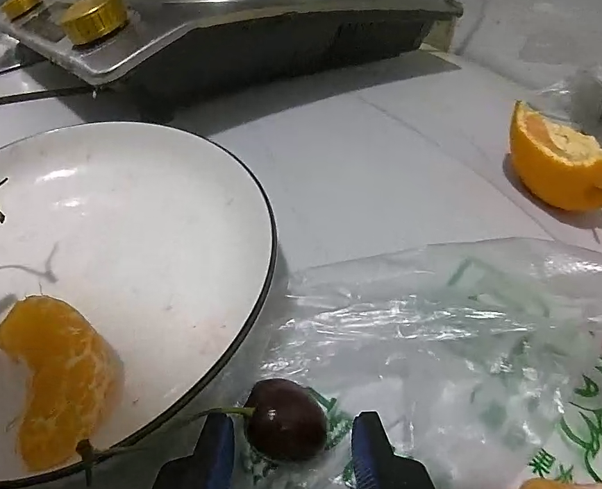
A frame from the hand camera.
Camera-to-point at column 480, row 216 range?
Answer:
0.234 m.
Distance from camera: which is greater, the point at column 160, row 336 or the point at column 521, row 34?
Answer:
The point at column 521, row 34.
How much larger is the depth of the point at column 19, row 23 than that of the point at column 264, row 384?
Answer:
0.184 m.
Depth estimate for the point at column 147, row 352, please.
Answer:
0.136 m.
